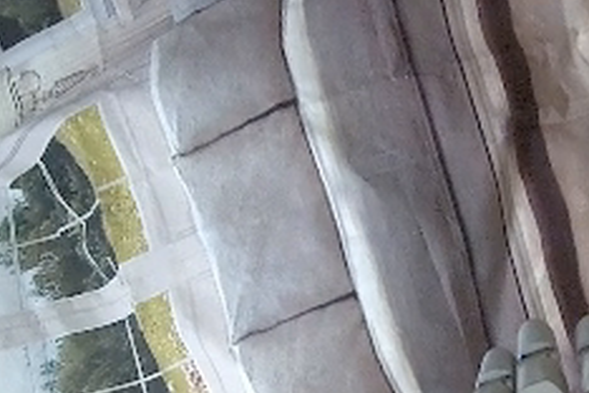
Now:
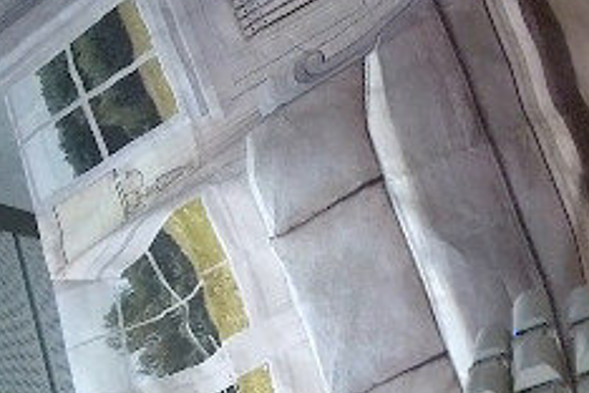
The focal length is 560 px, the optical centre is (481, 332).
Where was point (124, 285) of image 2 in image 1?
[17, 198]
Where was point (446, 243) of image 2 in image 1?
[361, 178]
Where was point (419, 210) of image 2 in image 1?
[333, 140]
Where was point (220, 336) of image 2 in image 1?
[117, 259]
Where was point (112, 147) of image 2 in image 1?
[5, 42]
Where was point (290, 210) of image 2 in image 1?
[195, 128]
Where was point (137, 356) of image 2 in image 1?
[30, 275]
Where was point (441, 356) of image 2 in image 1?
[350, 296]
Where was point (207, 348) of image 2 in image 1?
[106, 272]
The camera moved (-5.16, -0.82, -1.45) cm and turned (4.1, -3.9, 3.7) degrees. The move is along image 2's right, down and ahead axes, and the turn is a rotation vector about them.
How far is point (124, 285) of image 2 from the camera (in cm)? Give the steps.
Match in image 1: (17, 198)
Lens distortion: small, but non-square pixels can throw off triangulation
Depth by eye ≈ 72.5 cm
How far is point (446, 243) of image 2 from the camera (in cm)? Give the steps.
Match in image 1: (361, 178)
Lens distortion: small, but non-square pixels can throw off triangulation
Depth by eye ≈ 58.1 cm
